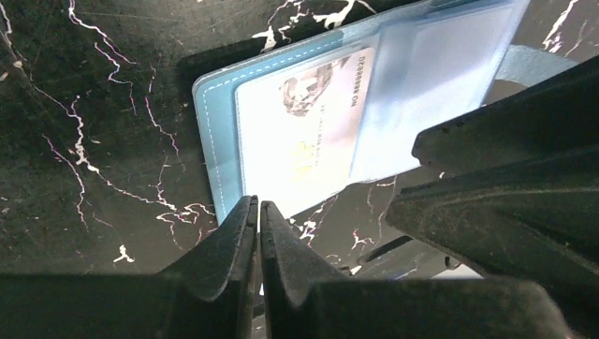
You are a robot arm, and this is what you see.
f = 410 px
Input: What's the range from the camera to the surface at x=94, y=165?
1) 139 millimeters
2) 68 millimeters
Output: 1
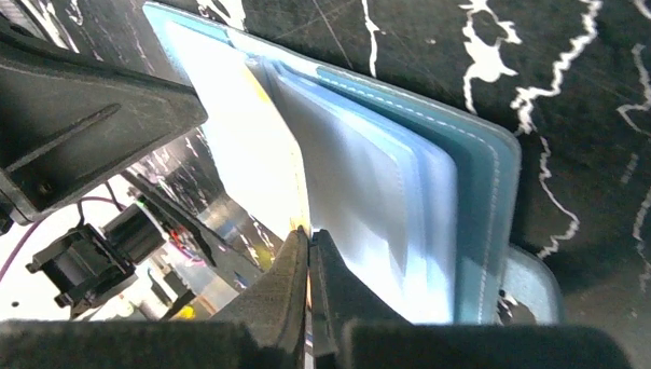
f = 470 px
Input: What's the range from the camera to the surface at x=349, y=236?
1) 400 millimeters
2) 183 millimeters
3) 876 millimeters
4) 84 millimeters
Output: 2
